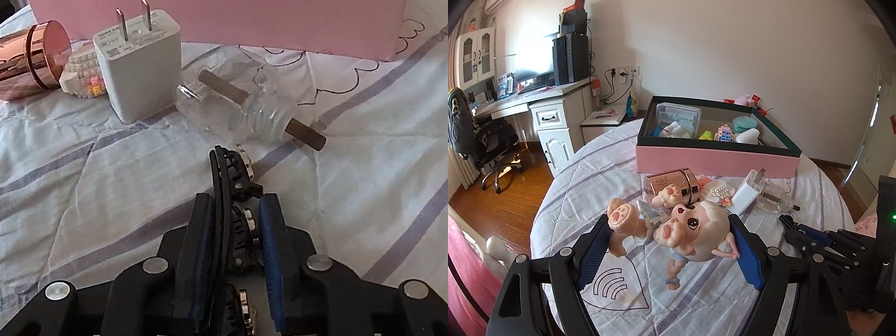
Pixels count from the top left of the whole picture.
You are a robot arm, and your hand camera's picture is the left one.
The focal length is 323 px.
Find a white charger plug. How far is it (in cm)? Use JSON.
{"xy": [140, 69], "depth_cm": 14.2}
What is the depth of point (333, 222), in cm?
11.4
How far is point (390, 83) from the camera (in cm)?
16.5
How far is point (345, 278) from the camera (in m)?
0.07
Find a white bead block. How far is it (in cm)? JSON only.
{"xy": [82, 76], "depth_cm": 16.5}
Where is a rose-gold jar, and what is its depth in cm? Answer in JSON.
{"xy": [22, 63], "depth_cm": 16.4}
